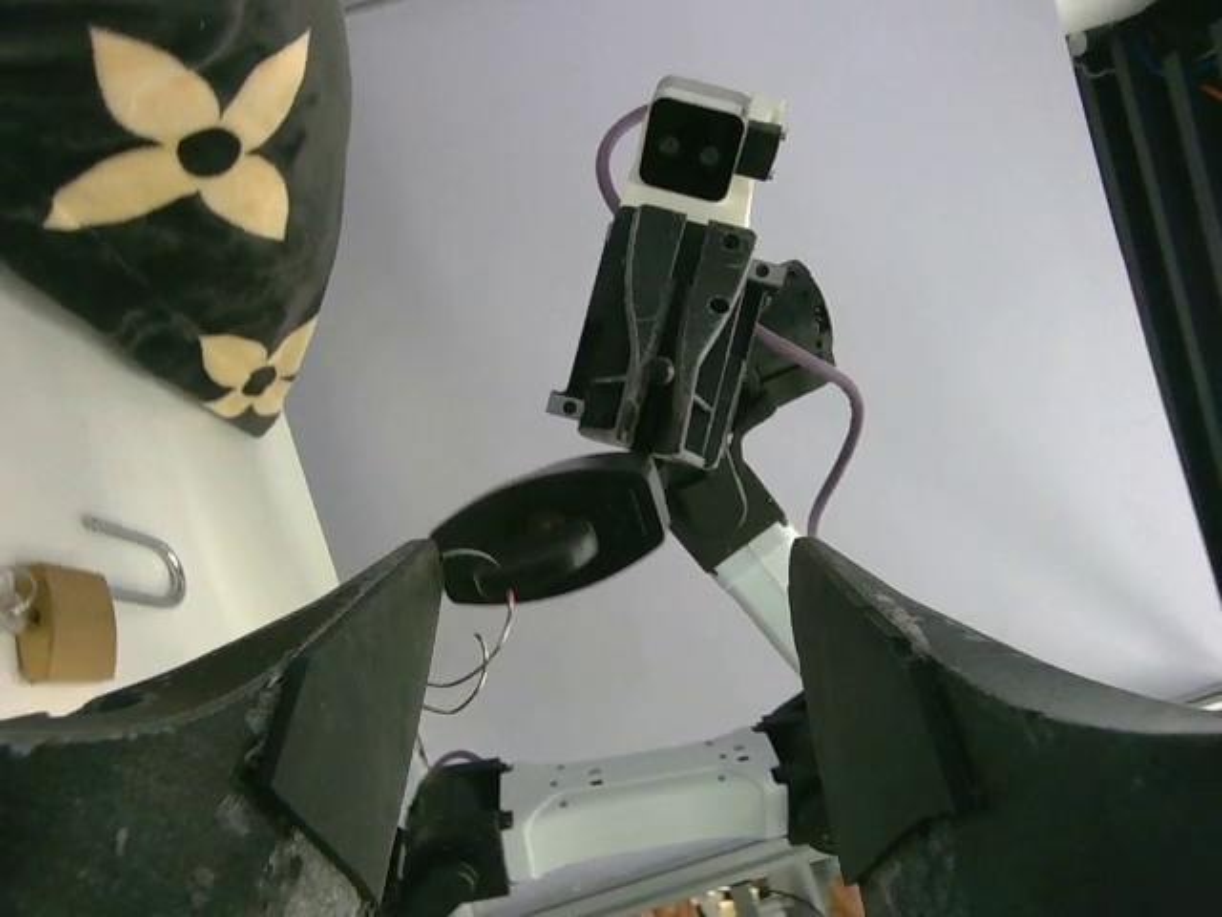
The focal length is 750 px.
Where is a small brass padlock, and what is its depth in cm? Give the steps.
Location: (69, 639)
Endpoints: (66, 568), (66, 681)
Apparent size = 681 − 568 = 113 px
True size ≈ 5.4 cm
Distance = focal length × true size / apparent size = 750 × 5.4 / 113 = 35.8 cm
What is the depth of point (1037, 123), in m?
0.818
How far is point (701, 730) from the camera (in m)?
0.832
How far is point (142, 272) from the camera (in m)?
0.433
